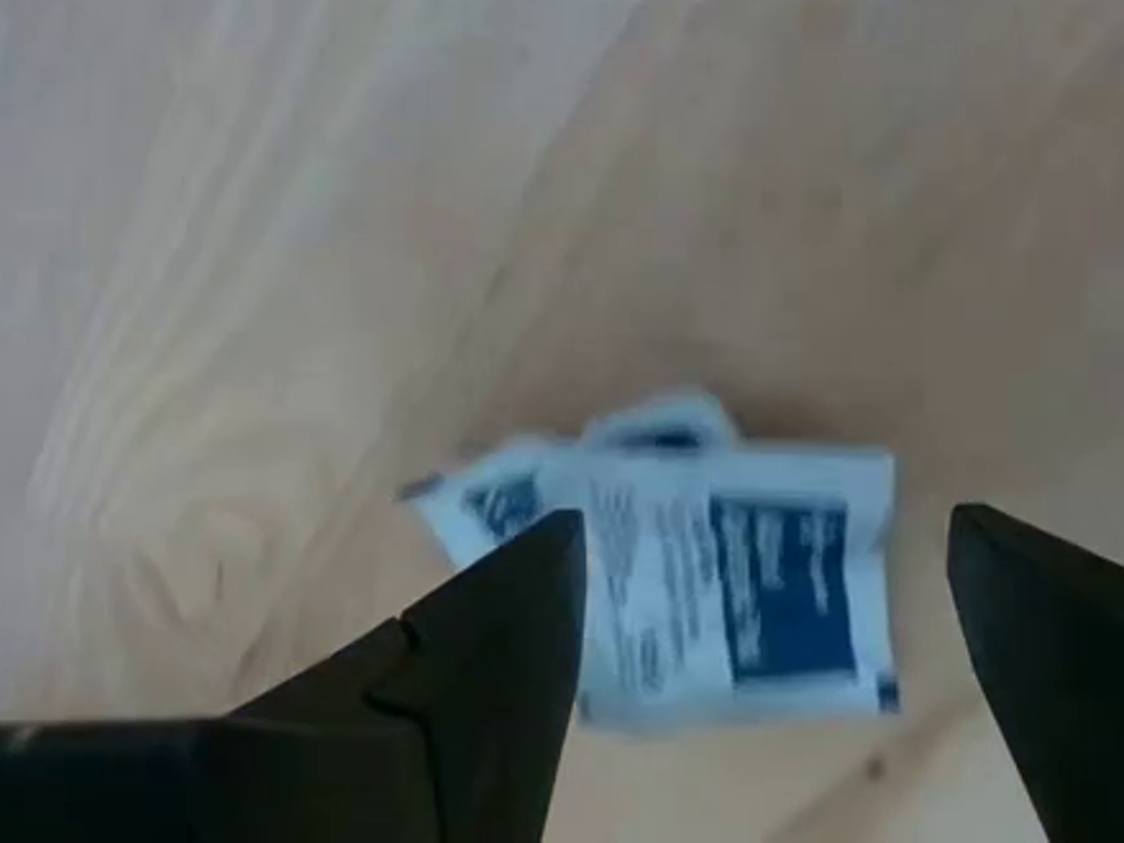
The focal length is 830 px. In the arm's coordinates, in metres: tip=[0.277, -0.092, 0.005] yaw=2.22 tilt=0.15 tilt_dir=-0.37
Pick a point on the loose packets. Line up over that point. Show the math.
Loose packets: at (692, 575)
Where the gripper would land: (763, 518)
Error right in the image ≈ -0.009 m
Error up in the image ≈ -0.011 m
Image right, in the arm's axes = (cos(yaw), sin(yaw)) = (cos(2.22), sin(2.22)) = (-0.605, 0.797)
Image up, in the arm's axes = (-sin(yaw), cos(yaw)) = (-0.797, -0.605)
Move = error right × image right + error up × image up = -0.009 × (-0.605, 0.797) + (-0.011) × (-0.797, -0.605) = (0.014, -0.001) m
Goal = tip + move = (0.277, -0.092) + (0.014, -0.001) = (0.291, -0.093) m
Distance to move = √(0.014² + (-0.001)²) = 0.014 m
Lined up to begin with (within 0.02 m)? 0.014 < 0.02, so yes
